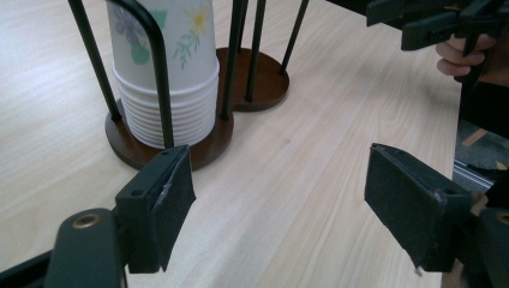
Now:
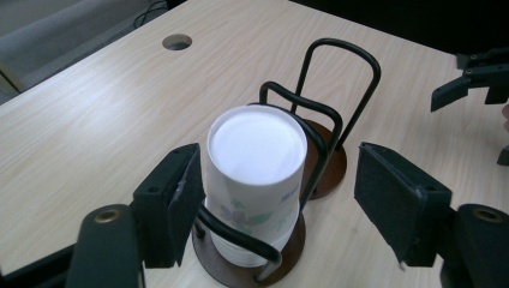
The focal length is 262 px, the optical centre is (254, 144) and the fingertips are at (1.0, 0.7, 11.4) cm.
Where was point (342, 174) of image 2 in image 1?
[282, 92]
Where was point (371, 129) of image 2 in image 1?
[319, 71]
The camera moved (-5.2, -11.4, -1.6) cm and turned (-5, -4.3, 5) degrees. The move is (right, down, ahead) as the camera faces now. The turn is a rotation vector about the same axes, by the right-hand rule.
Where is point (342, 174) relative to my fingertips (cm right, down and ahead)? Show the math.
Same point in image 1: (282, 92)
Lens distortion: small
With the camera's turn undone = (282, 92) rotated by (5, 4.3, -5) degrees = (297, 64)
Shift in y = 64 − 174 = -110 px
Pixels from centre = 64 − 144 = -80 px
Depth = (focal length × move down − pixels from centre × move ahead) / shift = (262 × (-11.4) − (-80) × (-1.6)) / (-110) = (-2986.8 − 128) / (-110) = -3114.8 / (-110) = 28.3 cm
Right of the camera = (x − centre x) × depth / focal length = (342 − 254) × 28.3 / 262 = 9.5 cm
Down from the camera = (y − centre y) × depth / focal length = (174 − 144) × 28.3 / 262 = 3.2 cm
From the fingertips = (right, down, depth) − fingertips = (9.5, 3.2, 28.3) − (1.0, 0.7, 11.4) = (8.5, 2.5, 16.9) cm
Between the fingers? no
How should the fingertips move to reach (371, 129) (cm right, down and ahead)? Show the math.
Same point in image 1: (319, 71)
Lens distortion: small
With the camera's turn undone = (319, 71) rotated by (5, 4.3, -5) degrees = (335, 37)
Shift in y = 37 − 129 = -92 px
Pixels from centre = 37 − 144 = -107 px
Depth = (focal length × move down − pixels from centre × move ahead) / shift = (262 × (-11.4) − (-107) × (-1.6)) / (-92) = (-2986.8 − 171.2) / (-92) = -3158 / (-92) = 34.3 cm
Right of the camera = (x − centre x) × depth / focal length = (371 − 254) × 34.3 / 262 = 15.3 cm
Down from the camera = (y − centre y) × depth / focal length = (129 − 144) × 34.3 / 262 = -2.0 cm
From the fingertips = (right, down, depth) − fingertips = (15.3, -2.0, 34.3) − (1.0, 0.7, 11.4) = (14.3, -2.7, 22.9) cm
Between the fingers? no
